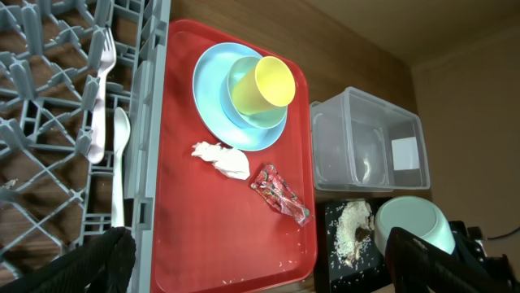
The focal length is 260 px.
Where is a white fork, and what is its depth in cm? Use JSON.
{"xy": [96, 150], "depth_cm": 28.3}
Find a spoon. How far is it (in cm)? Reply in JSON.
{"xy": [122, 123], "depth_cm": 30.5}
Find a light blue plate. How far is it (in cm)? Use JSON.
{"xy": [252, 139], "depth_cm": 44.0}
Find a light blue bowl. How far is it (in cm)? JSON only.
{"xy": [264, 120], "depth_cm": 41.9}
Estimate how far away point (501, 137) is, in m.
0.72
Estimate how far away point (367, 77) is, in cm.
73.7
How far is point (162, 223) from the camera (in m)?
0.34
